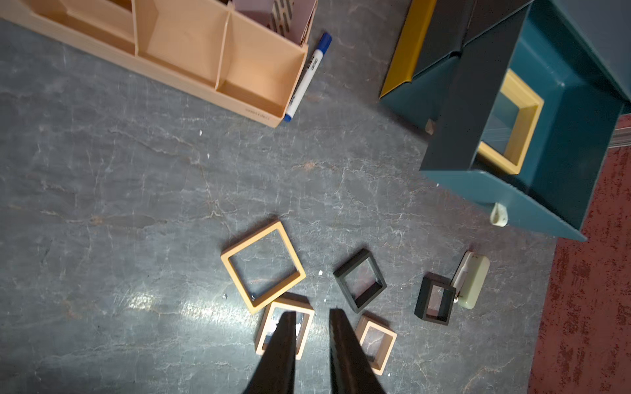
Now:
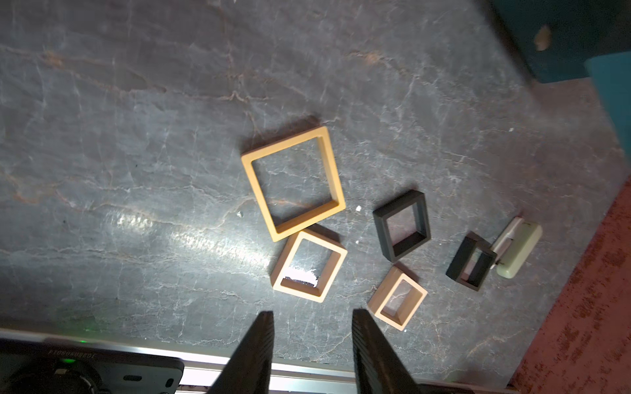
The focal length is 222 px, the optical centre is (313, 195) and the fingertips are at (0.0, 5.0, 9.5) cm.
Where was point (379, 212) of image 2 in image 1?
[337, 273]
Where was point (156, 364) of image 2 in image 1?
out of view
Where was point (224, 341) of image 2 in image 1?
out of view
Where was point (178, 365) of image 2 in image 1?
out of view
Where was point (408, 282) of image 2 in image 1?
[376, 328]
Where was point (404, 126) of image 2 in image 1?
[344, 204]
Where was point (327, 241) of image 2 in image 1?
[296, 306]
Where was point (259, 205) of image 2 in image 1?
[237, 288]
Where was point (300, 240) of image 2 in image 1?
[273, 309]
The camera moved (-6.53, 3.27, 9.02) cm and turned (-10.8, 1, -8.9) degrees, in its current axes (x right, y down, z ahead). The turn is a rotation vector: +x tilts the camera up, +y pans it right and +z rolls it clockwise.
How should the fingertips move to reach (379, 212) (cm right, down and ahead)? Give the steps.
Same point in image 1: (337, 273)
Lens distortion: small
Corrected for the turn = (337, 273) rotated by (10.8, -1, 8.9) degrees = (323, 231)
Shift in x = 323 - 379 = -56 px
Pixels from centre = 323 - 313 = 10 px
Depth = (focal length * move right - pixels from centre * move ahead) / shift = (222 * (-6.53) - 10 * 9.02) / (-56) = (-1449.66 - 90.2) / (-56) = -1539.86 / (-56) = 27.5 cm
Right of the camera: about 8.3 cm
Down from the camera: about 2.0 cm
Offset = (right, down, depth) - fingertips = (8.3, 2.0, 27.5) - (0.0, 5.0, 9.5) = (8.3, -3.0, 18.0) cm
Would the fingertips close on that exact spot? no
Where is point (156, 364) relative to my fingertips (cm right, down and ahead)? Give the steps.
Same point in image 1: out of view, so can't triangulate
Depth: about 23.0 cm
Right of the camera: about -16.3 cm
Down from the camera: about 16.5 cm
Offset = (right, down, depth) - fingertips = (-16.3, 16.5, 23.0) - (0.0, 5.0, 9.5) = (-16.3, 11.5, 13.5) cm
Would the fingertips close on that exact spot? no
